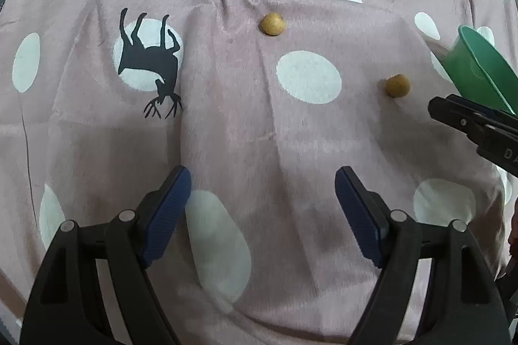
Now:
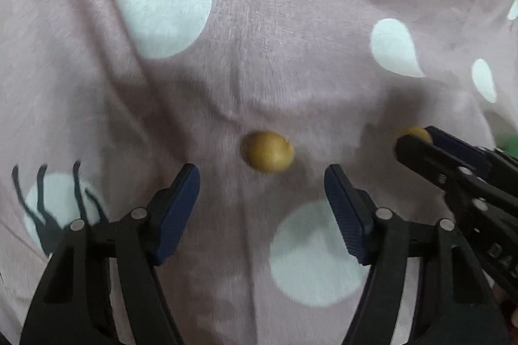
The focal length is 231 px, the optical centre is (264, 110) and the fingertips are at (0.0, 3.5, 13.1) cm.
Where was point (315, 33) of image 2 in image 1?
out of view
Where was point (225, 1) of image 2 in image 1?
out of view
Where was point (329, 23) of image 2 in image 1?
out of view
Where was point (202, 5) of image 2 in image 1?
out of view
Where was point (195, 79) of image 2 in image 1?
out of view
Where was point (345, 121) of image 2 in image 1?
[313, 16]
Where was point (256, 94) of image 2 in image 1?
out of view
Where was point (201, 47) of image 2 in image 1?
out of view
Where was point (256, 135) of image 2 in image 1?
[266, 15]
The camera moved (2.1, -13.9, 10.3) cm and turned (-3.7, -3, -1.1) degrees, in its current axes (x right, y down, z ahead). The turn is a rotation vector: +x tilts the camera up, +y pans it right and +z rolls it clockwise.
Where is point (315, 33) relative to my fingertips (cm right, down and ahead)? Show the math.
In image 1: out of view, so can't triangulate
Depth by eye ≈ 14.7 cm
Right of the camera ≈ 3.4 cm
Down from the camera ≈ -5.2 cm
Offset = (right, down, depth) - fingertips = (3.4, -5.2, 14.7) - (0.0, 3.5, 13.1) = (3.4, -8.7, 1.6) cm
Is that point where the fingertips would close? no
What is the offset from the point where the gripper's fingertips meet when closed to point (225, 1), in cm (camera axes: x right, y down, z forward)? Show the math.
In image 1: out of view, so can't triangulate
Depth by eye ≈ 11.8 cm
Right of the camera ≈ -2.2 cm
Down from the camera ≈ -6.1 cm
Offset = (right, down, depth) - fingertips = (-2.2, -6.1, 11.8) - (0.0, 3.5, 13.1) = (-2.2, -9.6, -1.3) cm
Is that point where the fingertips would close? no
